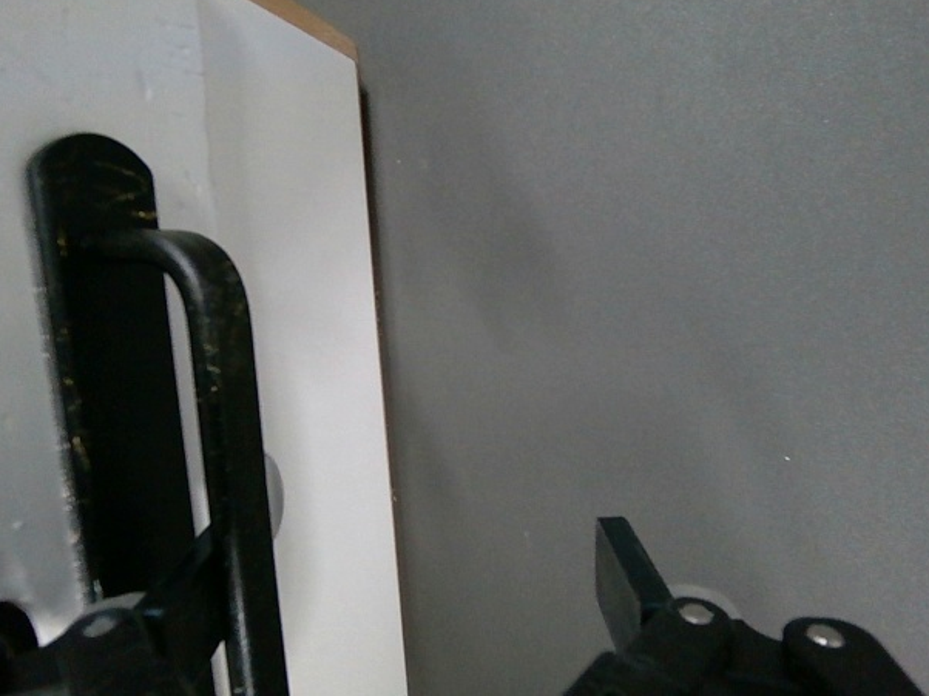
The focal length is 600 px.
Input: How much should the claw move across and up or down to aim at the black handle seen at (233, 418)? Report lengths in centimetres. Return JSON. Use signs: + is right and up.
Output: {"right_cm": -3.5, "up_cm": 4.9}
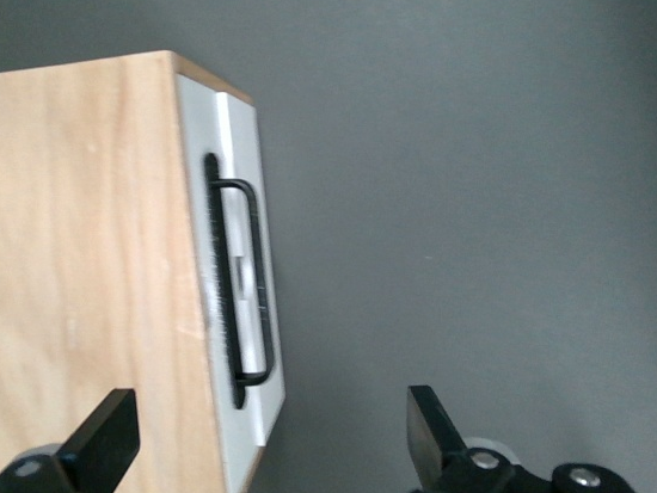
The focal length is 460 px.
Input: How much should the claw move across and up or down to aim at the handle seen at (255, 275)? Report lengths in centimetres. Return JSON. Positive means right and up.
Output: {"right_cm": -3.1, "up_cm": 1.5}
